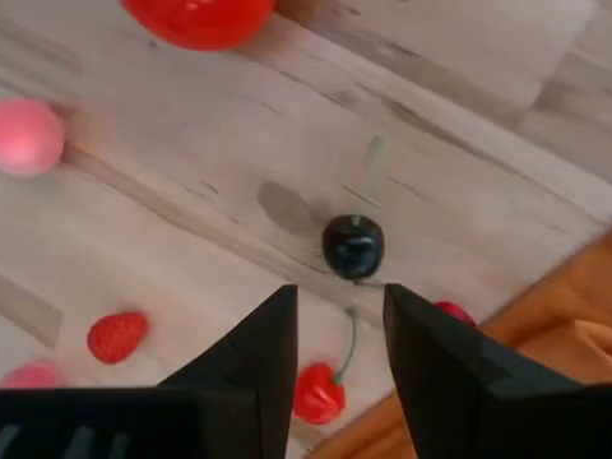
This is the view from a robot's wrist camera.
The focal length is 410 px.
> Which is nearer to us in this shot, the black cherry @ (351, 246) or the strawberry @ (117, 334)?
the black cherry
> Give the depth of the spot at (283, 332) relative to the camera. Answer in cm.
approx. 7.7 centimeters
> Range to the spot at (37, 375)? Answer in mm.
approx. 232 millimeters
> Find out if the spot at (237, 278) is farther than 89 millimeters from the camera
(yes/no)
yes
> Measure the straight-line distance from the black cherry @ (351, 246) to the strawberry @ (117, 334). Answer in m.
approx. 0.125 meters
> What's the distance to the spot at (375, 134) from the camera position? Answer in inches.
approx. 6.0 inches
